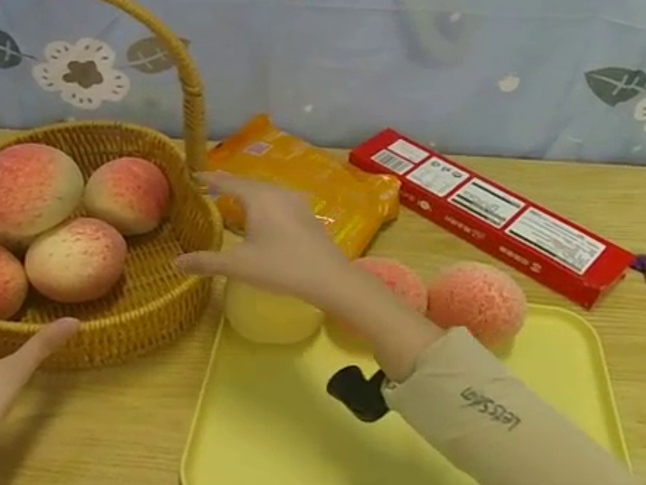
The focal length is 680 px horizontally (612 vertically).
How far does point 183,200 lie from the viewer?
598 millimetres

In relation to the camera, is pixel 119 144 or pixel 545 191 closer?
pixel 119 144

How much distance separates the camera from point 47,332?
1.437 ft

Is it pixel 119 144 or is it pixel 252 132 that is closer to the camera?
pixel 119 144

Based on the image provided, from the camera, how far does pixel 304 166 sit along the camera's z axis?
0.648 m

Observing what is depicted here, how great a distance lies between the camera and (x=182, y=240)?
0.604 meters

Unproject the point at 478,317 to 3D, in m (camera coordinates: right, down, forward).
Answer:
(0.114, 0.060, 0.512)

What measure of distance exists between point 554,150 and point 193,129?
0.430 m

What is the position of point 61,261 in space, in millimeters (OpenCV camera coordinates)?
(-194, 15, 501)

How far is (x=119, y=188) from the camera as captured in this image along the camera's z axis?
559 millimetres

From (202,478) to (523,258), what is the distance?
1.120ft

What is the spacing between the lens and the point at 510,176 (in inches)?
30.04

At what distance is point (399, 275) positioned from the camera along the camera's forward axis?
0.523 m

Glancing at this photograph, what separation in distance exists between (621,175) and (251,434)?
1.753 feet

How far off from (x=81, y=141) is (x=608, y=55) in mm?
509

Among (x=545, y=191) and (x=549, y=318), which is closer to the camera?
(x=549, y=318)

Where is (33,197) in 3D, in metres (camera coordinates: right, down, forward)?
(-0.205, -0.036, 0.475)

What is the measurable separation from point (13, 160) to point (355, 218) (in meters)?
0.288

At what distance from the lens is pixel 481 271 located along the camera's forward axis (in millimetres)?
526

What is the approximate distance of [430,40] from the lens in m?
0.653

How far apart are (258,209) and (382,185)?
0.247 m
